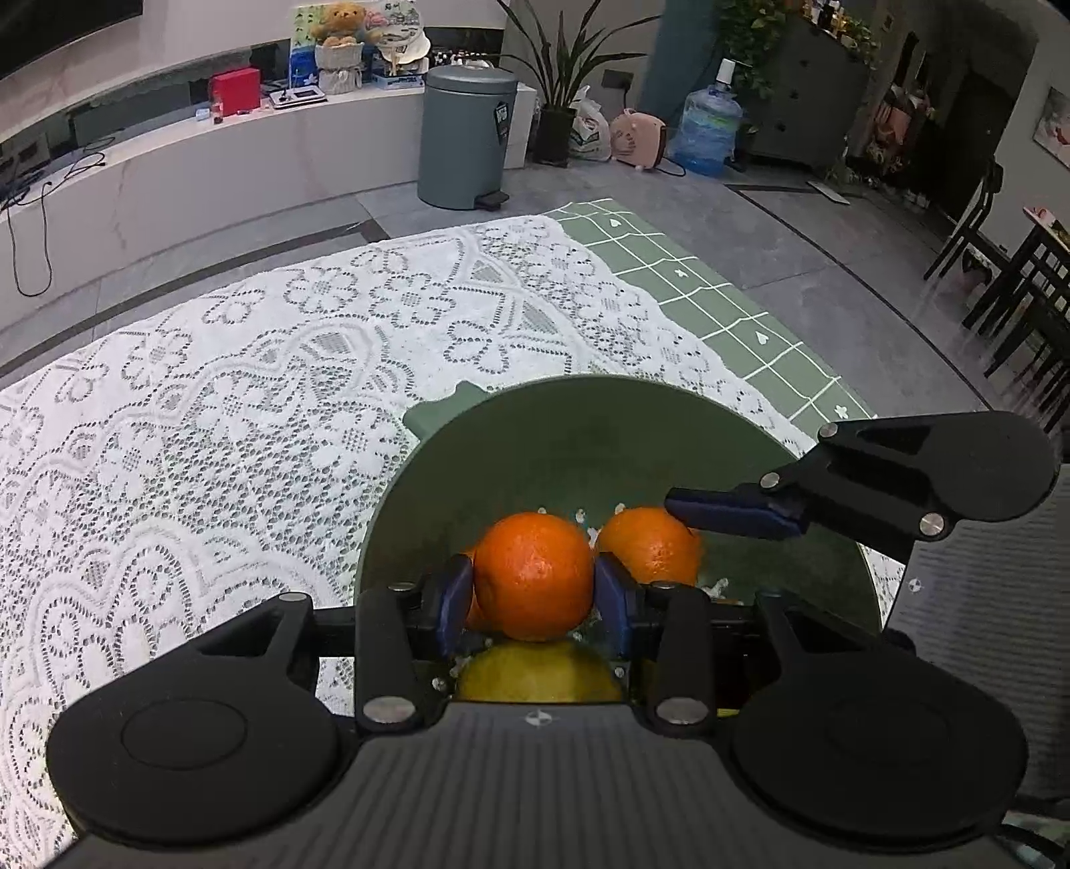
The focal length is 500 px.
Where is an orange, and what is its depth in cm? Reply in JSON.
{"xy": [652, 544], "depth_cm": 17.8}
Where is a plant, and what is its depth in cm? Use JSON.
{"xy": [562, 67], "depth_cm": 137.1}
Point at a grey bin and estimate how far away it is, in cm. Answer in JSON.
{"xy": [466, 101], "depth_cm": 103.8}
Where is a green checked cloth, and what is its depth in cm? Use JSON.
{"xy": [752, 342], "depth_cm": 40.1}
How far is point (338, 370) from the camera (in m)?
0.298
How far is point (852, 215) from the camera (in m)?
2.294
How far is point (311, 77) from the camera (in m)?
1.068
